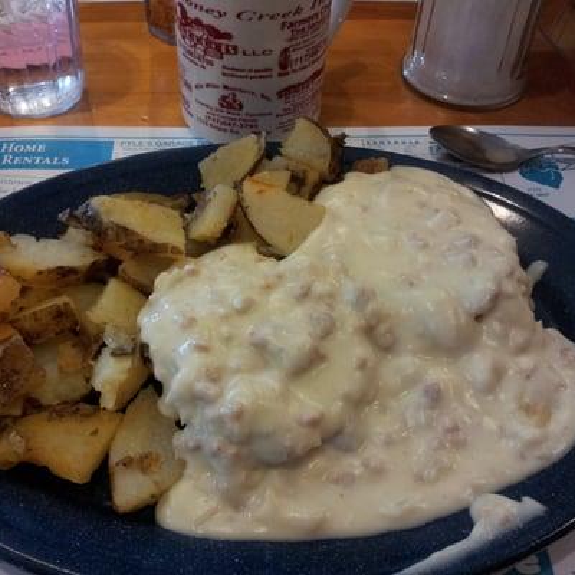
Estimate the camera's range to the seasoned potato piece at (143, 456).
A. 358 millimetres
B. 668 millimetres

A. 358 millimetres

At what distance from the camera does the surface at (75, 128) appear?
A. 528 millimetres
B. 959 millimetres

A. 528 millimetres

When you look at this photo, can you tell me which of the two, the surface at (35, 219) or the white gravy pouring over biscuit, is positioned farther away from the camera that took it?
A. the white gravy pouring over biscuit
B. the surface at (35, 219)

B. the surface at (35, 219)

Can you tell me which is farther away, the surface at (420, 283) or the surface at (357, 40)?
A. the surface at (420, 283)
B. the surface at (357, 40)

B. the surface at (357, 40)

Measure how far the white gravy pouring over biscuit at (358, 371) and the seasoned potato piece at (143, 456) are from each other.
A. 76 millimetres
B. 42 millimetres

A. 76 millimetres

